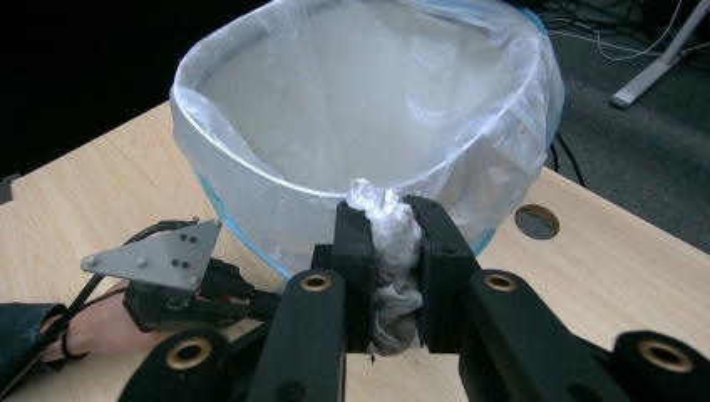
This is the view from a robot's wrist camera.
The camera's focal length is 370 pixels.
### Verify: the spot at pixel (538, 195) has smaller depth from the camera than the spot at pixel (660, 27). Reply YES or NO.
YES.

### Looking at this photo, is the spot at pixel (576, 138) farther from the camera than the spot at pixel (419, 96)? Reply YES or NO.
YES.

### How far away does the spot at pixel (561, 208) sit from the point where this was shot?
17.1 inches.

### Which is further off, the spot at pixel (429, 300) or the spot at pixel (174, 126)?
The spot at pixel (174, 126).

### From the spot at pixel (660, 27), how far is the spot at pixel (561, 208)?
76.0 inches.

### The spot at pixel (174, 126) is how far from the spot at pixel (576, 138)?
60.1 inches.

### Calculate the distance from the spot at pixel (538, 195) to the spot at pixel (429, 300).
16.6 inches.

